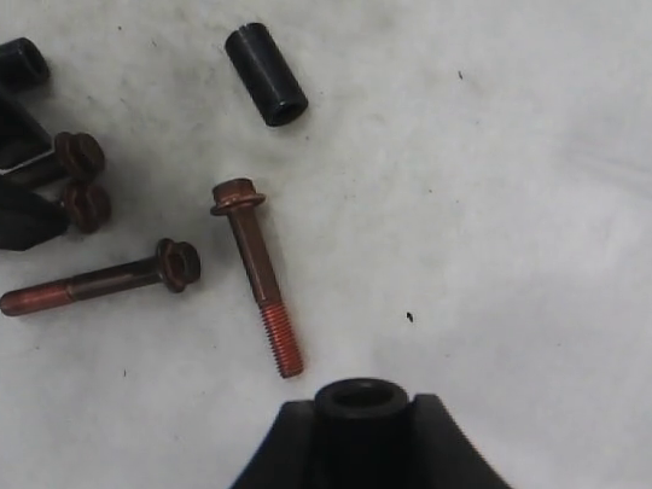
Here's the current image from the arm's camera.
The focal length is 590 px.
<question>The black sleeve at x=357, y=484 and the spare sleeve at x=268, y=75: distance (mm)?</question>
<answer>149mm</answer>
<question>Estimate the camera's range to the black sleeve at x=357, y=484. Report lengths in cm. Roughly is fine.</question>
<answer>10cm</answer>
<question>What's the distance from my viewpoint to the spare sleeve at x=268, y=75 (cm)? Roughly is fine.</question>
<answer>21cm</answer>
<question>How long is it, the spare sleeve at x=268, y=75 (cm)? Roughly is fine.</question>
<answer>4cm</answer>
